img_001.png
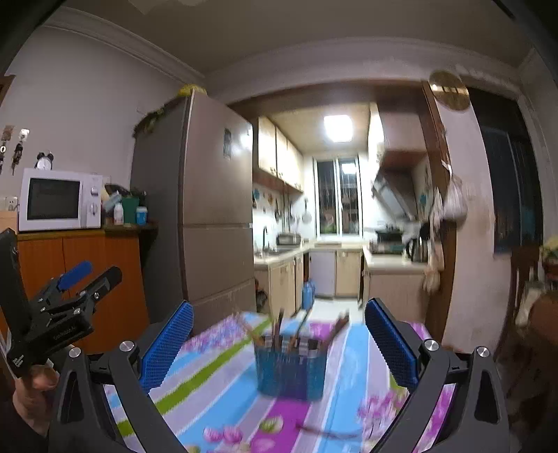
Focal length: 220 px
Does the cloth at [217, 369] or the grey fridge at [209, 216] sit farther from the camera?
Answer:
the grey fridge
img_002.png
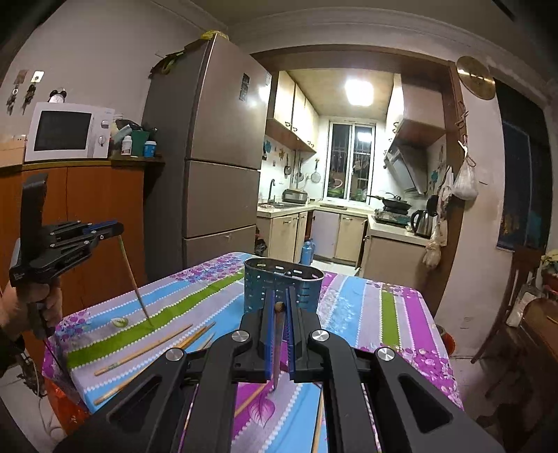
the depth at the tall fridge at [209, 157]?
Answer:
0.90 meters
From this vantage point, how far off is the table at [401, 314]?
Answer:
0.49 meters
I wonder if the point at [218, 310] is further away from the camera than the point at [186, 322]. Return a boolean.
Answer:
true
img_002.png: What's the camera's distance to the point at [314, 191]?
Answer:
3.45 meters
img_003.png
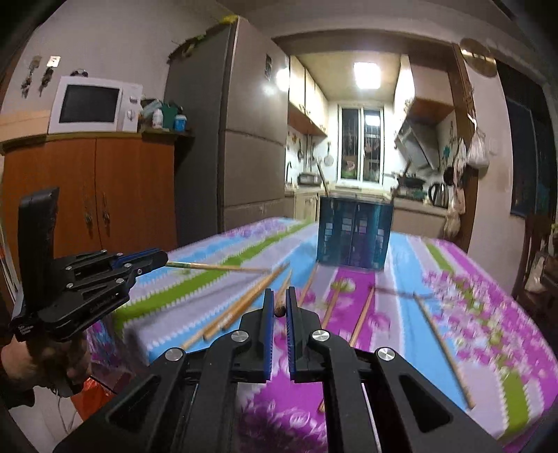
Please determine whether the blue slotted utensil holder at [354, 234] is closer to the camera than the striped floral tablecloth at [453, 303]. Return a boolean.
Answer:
false
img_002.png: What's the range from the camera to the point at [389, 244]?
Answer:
1.41 meters
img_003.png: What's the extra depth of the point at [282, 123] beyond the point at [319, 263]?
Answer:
0.77 meters
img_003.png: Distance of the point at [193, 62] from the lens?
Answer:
0.85 meters
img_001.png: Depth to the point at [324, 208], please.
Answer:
3.57 meters
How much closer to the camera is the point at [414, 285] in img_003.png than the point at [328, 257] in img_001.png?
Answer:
2.67 meters
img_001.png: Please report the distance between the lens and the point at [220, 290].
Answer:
1.06 meters
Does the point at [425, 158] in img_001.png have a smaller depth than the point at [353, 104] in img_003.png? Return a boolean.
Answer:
true
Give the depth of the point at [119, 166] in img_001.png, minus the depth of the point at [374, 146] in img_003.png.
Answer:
-2.06 meters
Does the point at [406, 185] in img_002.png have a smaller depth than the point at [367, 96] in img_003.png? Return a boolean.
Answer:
true
